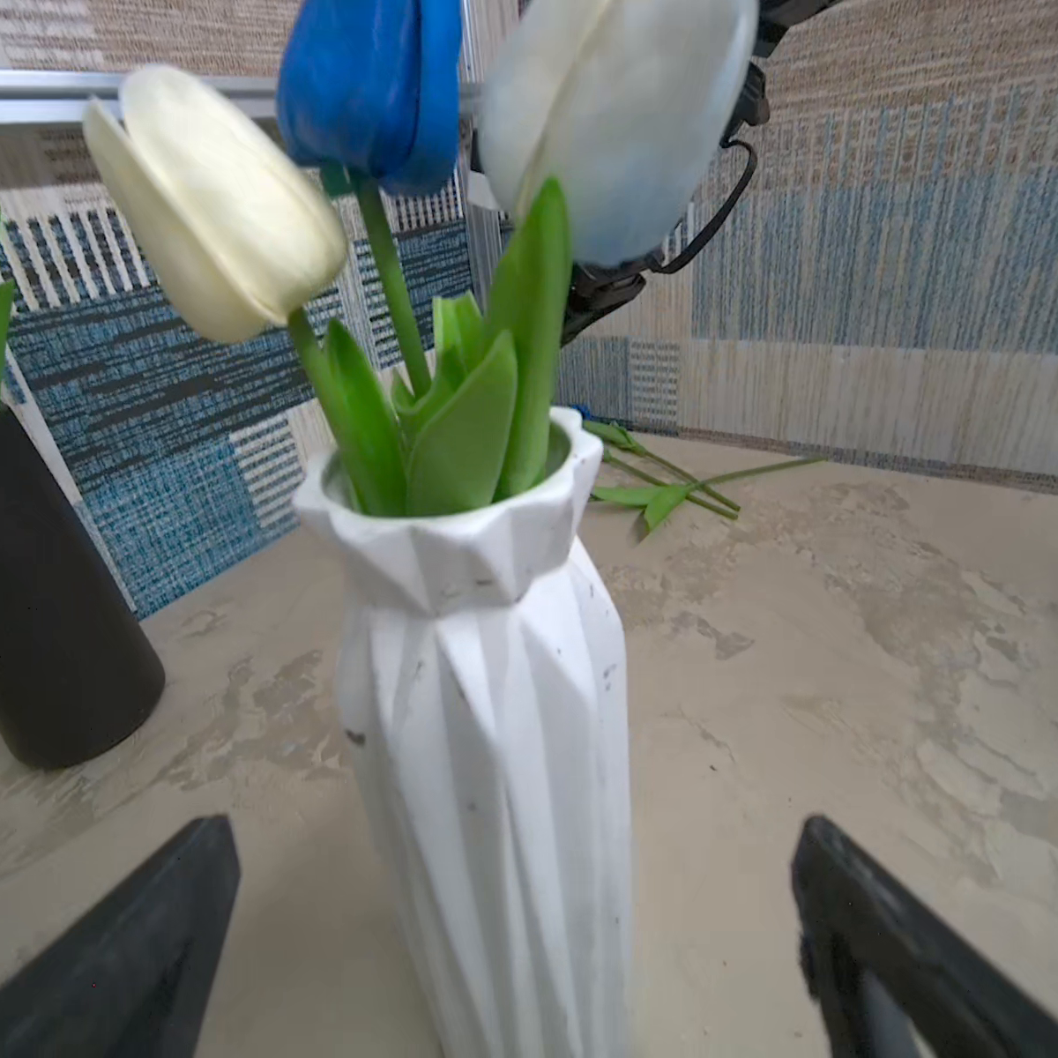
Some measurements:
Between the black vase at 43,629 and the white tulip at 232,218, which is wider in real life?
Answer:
The black vase
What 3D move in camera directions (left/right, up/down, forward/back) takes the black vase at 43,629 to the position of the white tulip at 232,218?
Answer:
Right: 23.8 centimetres, up: 11.5 centimetres and back: 26.3 centimetres
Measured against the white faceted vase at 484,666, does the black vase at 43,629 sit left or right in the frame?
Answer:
Left
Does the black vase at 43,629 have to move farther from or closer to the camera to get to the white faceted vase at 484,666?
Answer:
Closer
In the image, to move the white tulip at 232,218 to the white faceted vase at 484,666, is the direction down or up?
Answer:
Down
